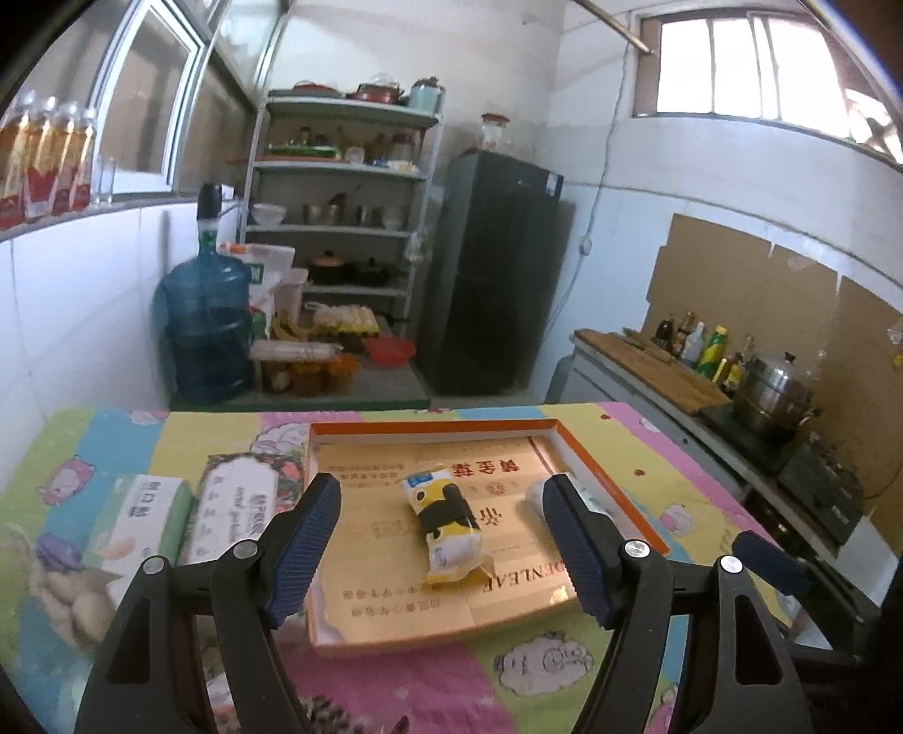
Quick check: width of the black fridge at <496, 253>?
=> Approx. 806 mm
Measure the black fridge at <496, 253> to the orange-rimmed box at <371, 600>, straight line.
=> Approx. 1916 mm
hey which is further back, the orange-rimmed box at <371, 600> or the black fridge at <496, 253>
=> The black fridge
